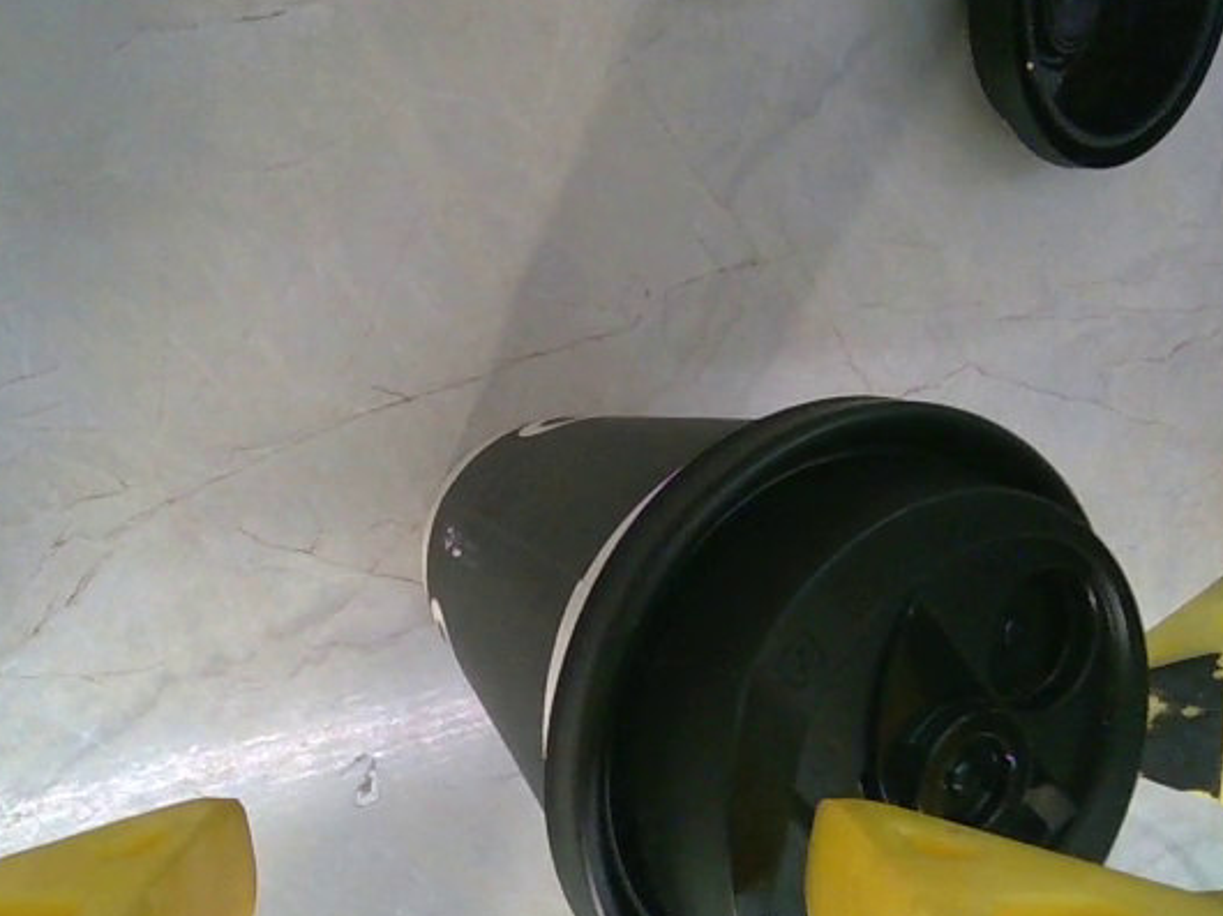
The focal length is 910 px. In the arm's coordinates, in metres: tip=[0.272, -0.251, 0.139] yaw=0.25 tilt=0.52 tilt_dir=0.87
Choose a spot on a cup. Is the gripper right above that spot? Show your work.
Cup: pixel (561, 550)
Going straight down, the gripper lands at: (301, 588)
Gap right in the image ≈ 0.023 m
Gap up in the image ≈ 0.022 m
Image right, in the arm's axes = (cos(yaw), sin(yaw)) = (cos(0.25), sin(0.25)) = (0.969, 0.247)
Image up, in the arm's axes = (-sin(yaw), cos(yaw)) = (-0.247, 0.969)
Move = gap right × image right + gap up × image up = 0.023 × (0.969, 0.247) + 0.022 × (-0.247, 0.969) = (0.017, 0.027) m
New position = tip + move = (0.272, -0.251) + (0.017, 0.027) = (0.289, -0.224) m
Distance to move = √(0.017² + 0.027²) = 0.032 m
Lined up (within 0.02 m)? 0.032 ≥ 0.02, so no
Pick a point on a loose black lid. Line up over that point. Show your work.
Loose black lid: pixel (1099, 42)
Going straight down, the gripper lands at: (301, 588)
Gap right in the image ≈ 0.222 m
Gap up in the image ≈ 0.135 m
Image right, in the arm's axes = (cos(yaw), sin(yaw)) = (cos(0.25), sin(0.25)) = (0.969, 0.247)
Image up, in the arm's axes = (-sin(yaw), cos(yaw)) = (-0.247, 0.969)
Move = gap right × image right + gap up × image up = 0.222 × (0.969, 0.247) + 0.135 × (-0.247, 0.969) = (0.182, 0.186) m
New position = tip + move = (0.272, -0.251) + (0.182, 0.186) = (0.454, -0.065) m
Distance to move = √(0.182² + 0.186²) = 0.260 m
Lined up before the move (within 0.02 m)? 0.260 ≥ 0.02, so no
